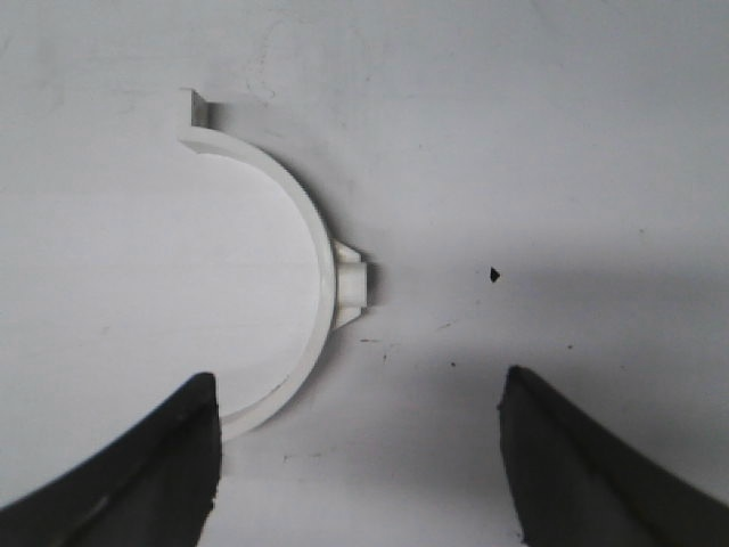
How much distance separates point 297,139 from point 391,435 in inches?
5.14

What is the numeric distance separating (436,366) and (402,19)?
14.8 centimetres

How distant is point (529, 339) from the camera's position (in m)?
0.23

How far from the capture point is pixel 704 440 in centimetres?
22.9

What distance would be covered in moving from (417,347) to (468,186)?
0.07 metres

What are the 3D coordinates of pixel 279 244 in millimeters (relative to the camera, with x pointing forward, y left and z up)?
(239, 35, 7)

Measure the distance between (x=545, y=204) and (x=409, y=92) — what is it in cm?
7.4

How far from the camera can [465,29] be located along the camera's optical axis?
0.24 m

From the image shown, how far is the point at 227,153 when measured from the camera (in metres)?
0.23

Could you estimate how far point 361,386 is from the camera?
9.21 inches

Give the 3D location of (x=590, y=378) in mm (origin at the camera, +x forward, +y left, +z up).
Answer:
(231, -94, -49)

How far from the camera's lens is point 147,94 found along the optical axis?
0.24m

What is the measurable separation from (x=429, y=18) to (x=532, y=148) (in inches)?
2.79

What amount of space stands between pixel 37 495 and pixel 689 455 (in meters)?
0.24

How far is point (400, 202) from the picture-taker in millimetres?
238

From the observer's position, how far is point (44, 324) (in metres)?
0.24

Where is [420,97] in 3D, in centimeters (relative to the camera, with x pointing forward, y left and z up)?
(24.0, -2.6, 6.9)

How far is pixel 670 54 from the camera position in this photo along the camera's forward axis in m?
0.24
